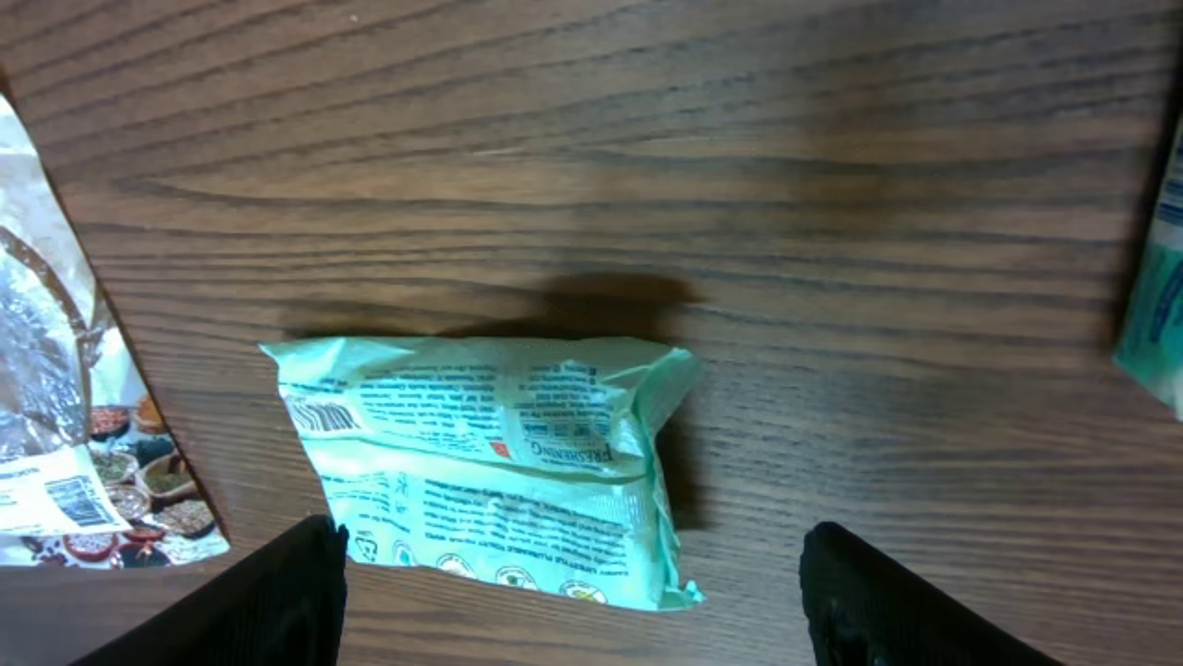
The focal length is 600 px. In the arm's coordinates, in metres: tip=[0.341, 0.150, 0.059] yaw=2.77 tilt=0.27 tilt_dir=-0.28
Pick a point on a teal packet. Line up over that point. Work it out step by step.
Teal packet: at (477, 435)
Spot straight below the gripper: (639, 404)
Error right in the image: about -0.041 m
Error up in the image: about -0.017 m
Image right, in the arm's axes = (cos(yaw), sin(yaw)) = (cos(2.77), sin(2.77)) = (-0.932, 0.363)
Image up, in the arm's axes = (-sin(yaw), cos(yaw)) = (-0.363, -0.932)
Move = error right * image right + error up * image up = -0.041 * (-0.932, 0.363) + (-0.017) * (-0.363, -0.932) = (0.044, 0.001) m
New position = tip + move = (0.341, 0.150) + (0.044, 0.001) = (0.385, 0.151) m
Distance to move = sqrt(0.044^2 + 0.001^2) = 0.044 m
Lined up to begin with (within 0.02 m)? 0.044 >= 0.02, so no
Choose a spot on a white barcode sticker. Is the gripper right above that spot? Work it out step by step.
White barcode sticker: at (56, 502)
Spot straight below the gripper: (639, 404)
Error right in the image: about -0.215 m
Error up in the image: about -0.081 m
Image right, in the arm's axes = (cos(yaw), sin(yaw)) = (cos(2.77), sin(2.77)) = (-0.932, 0.363)
Image up, in the arm's axes = (-sin(yaw), cos(yaw)) = (-0.363, -0.932)
Move = error right * image right + error up * image up = -0.215 * (-0.932, 0.363) + (-0.081) * (-0.363, -0.932) = (0.230, -0.003) m
New position = tip + move = (0.341, 0.150) + (0.230, -0.003) = (0.571, 0.147) m
Distance to move = sqrt(0.230^2 + (-0.003)^2) = 0.230 m
Lined up (within 0.02 m)? 0.230 >= 0.02, so no
